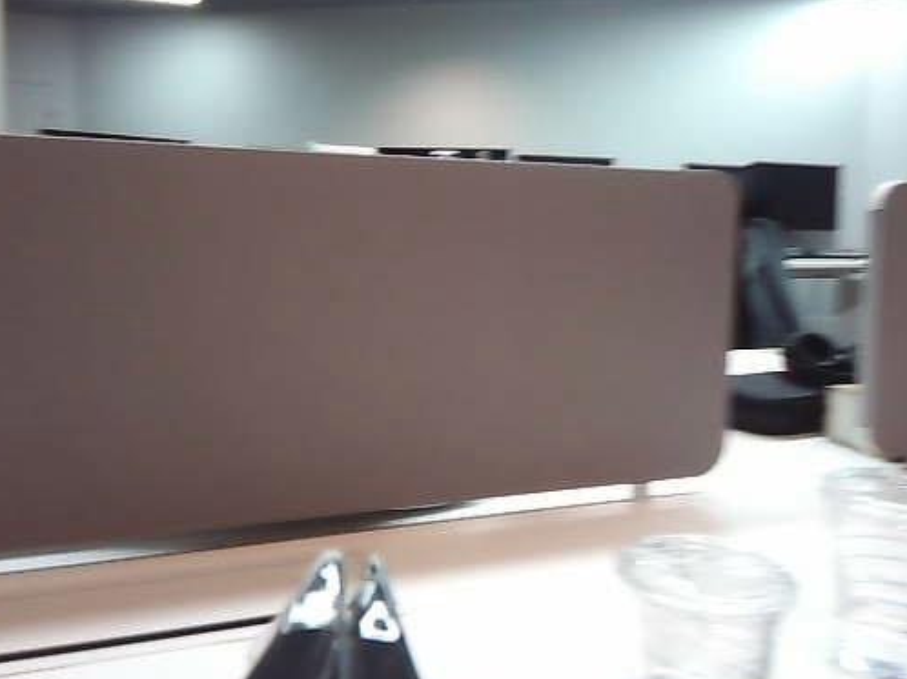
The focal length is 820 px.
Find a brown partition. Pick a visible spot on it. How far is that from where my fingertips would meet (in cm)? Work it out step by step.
Where the fingertips would meet: at (351, 591), depth ≈ 9.5 cm
Brown partition: at (274, 334), depth ≈ 70.9 cm
Forward = object depth − fingertip depth = 70.9 − 9.5 = 61.4 cm
Right of the fingertips ≈ -12.7 cm
Down from the fingertips ≈ 2.5 cm
Distance = √(forward² + right² + down²) = √(61.4² + (-12.7)² + 2.5²) = 62.7 cm
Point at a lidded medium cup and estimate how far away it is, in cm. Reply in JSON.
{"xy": [895, 568], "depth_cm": 52.8}
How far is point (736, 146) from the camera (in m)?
5.17
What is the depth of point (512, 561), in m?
0.72
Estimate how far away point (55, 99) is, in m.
5.21
